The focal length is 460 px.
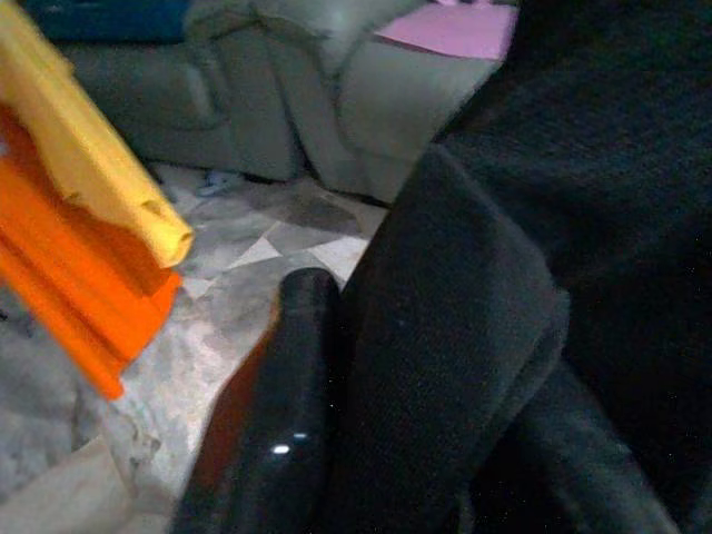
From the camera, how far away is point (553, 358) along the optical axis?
58 millimetres

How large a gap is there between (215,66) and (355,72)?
36.3 centimetres

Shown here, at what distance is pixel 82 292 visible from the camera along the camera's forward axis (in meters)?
0.760

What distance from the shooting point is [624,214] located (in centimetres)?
5.2

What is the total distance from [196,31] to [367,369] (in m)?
1.132

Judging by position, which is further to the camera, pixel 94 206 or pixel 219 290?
pixel 219 290

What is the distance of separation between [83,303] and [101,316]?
0.046m

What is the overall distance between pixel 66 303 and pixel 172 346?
0.285 m

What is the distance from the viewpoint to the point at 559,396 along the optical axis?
0.061 meters

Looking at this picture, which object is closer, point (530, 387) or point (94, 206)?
point (530, 387)

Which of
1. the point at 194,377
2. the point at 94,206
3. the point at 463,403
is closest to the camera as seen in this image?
the point at 463,403

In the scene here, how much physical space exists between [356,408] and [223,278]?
1.107 metres

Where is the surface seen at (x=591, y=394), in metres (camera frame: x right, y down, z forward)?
(0.034, 0.019, 0.065)

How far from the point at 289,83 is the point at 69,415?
843 mm

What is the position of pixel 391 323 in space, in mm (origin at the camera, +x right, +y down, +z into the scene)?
(4, 7, 56)

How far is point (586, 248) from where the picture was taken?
0.056 metres

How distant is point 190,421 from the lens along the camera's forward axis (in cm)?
87.2

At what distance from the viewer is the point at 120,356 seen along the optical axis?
85.8cm

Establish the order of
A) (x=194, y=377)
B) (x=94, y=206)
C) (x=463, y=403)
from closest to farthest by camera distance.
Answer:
(x=463, y=403) < (x=94, y=206) < (x=194, y=377)

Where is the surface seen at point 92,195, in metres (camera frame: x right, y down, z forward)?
(-0.426, -0.116, 0.717)

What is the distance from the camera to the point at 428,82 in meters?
0.843

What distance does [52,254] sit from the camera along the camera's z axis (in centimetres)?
70.0
